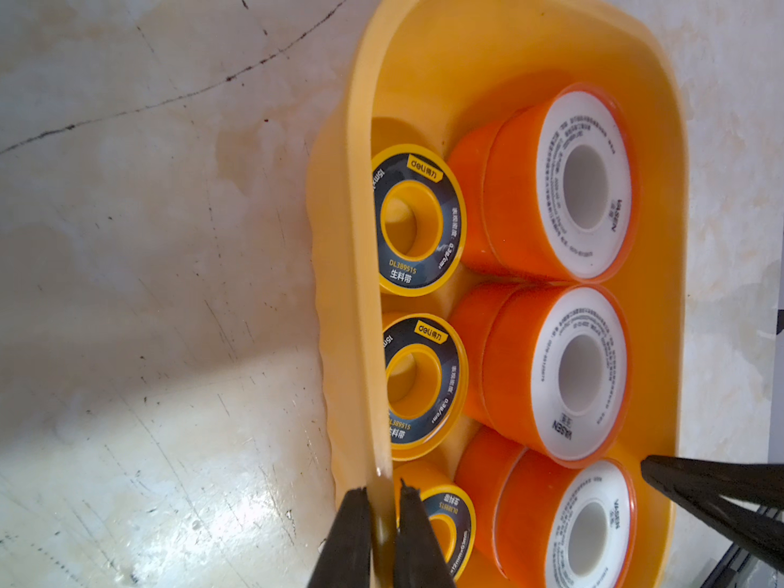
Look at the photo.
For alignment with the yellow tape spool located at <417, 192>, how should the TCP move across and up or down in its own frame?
To line the gripper up with the yellow tape spool located at <417, 192> in its own frame, it should move 1.6 centimetres right and 6.2 centimetres up.
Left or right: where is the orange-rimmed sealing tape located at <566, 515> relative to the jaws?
Compared with the jaws, the orange-rimmed sealing tape located at <566, 515> is off to the right.
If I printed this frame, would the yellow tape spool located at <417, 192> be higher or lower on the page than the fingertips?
In the frame, the yellow tape spool located at <417, 192> appears higher than the fingertips.
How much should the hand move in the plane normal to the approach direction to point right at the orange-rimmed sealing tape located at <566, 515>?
The sideways and vertical offset from the gripper's axis to the orange-rimmed sealing tape located at <566, 515> is 8.1 centimetres right and 5.5 centimetres down.
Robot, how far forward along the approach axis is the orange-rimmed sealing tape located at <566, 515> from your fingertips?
Measured along the approach axis, the fingertips are short of the orange-rimmed sealing tape located at <566, 515> by 3.7 centimetres.
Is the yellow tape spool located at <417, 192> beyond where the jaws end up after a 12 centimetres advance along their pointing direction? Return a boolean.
False
